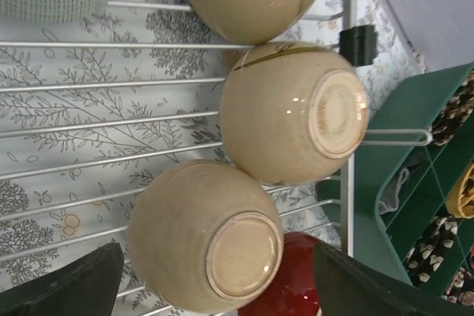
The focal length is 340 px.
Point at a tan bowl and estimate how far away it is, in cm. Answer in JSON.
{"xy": [205, 233], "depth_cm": 20.0}
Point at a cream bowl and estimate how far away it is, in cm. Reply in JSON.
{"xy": [243, 19], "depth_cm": 21.9}
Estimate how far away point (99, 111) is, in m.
0.252
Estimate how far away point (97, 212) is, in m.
0.265
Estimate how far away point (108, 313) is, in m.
0.129
